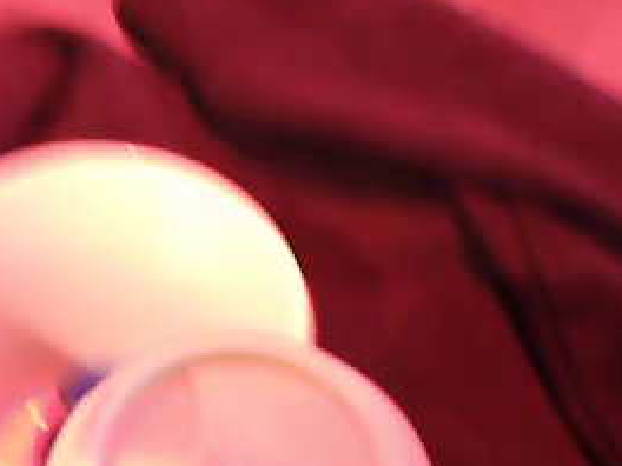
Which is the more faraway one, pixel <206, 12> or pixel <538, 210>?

Pixel <206, 12>

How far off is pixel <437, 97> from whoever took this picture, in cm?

35.6 cm

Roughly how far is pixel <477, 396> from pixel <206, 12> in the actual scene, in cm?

16.0 cm

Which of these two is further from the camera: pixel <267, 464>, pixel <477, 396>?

Pixel <477, 396>

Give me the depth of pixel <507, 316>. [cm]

30.4 cm

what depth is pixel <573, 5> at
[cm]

44.1 cm

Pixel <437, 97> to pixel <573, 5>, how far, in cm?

11.4 cm

